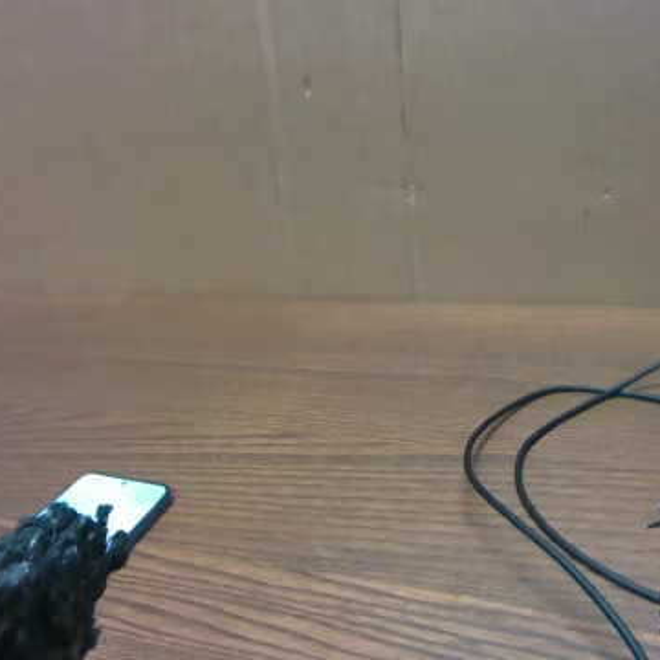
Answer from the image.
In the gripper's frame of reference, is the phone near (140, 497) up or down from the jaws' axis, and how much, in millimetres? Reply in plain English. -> It's 183 mm down in the gripper's frame.
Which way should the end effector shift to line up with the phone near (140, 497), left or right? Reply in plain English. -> That's left.
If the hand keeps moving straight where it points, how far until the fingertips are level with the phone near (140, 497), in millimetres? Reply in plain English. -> The phone near (140, 497) is 225 mm ahead.
